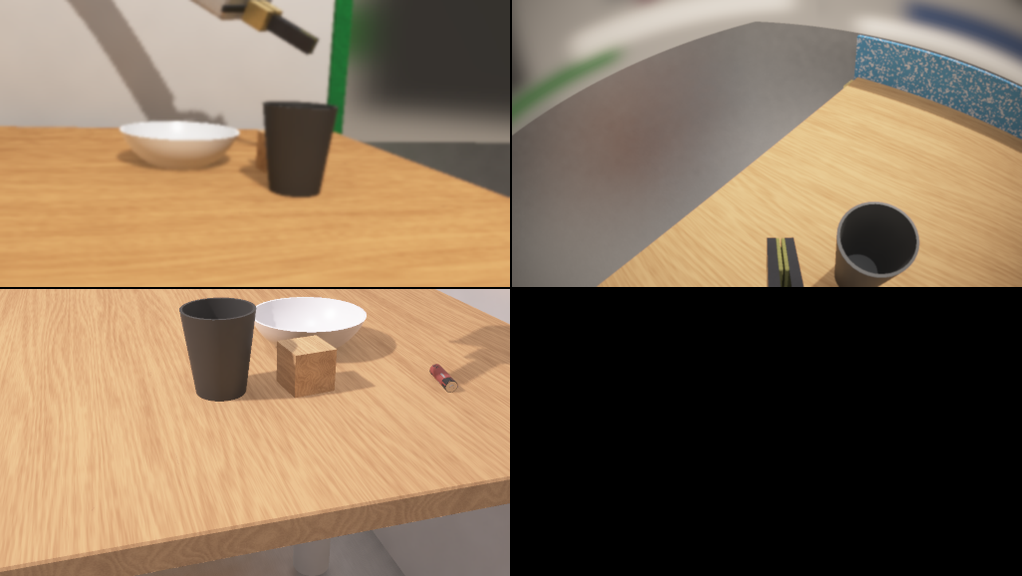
spatial distance the spot at pixel [959, 188] to the cup at [874, 245] (cm) ... 23
measured depth of the spot at pixel [959, 188] (cm) ... 32
camera-nearest of the spot at pixel [593, 235] and the cup at [874, 245] ... cup at [874, 245]
the spot at pixel [589, 276] distance from viewpoint (cm) ... 86
nearest pick (the spot at pixel [885, 43], the spot at pixel [671, 162]) ... spot at pixel [885, 43]
the spot at pixel [705, 136] camera distance (cm) ... 174
